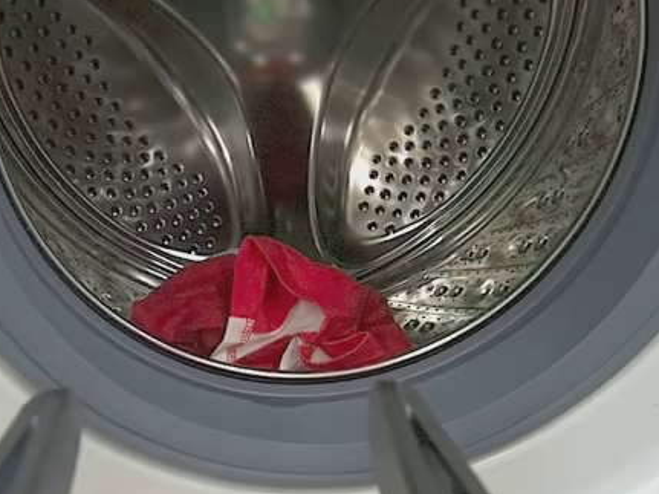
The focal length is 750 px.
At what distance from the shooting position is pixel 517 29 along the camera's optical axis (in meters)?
0.62

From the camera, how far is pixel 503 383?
0.35m

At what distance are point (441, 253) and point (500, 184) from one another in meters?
0.08

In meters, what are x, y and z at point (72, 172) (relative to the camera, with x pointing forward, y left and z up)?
(0.620, 0.216, 0.062)

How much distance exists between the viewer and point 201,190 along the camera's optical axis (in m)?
0.64

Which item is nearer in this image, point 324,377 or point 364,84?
point 324,377

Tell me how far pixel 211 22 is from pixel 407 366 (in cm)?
32.2

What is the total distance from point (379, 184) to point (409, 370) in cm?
29.8

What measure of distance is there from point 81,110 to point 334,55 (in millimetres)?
206

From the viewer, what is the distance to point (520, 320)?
14.57 inches

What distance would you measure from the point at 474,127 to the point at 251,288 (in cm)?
30.0

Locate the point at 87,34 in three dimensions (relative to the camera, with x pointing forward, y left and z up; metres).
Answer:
(0.574, 0.186, 0.163)

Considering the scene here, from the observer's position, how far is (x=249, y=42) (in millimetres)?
583

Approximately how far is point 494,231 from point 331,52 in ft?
0.65

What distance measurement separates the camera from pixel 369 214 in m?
0.67

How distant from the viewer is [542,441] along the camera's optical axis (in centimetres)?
35.3

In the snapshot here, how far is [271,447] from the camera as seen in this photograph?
1.105ft

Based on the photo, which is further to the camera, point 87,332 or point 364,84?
point 364,84

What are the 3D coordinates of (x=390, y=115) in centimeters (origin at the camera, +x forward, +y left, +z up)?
(63.2, -4.8, 10.5)

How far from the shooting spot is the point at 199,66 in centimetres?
59.0
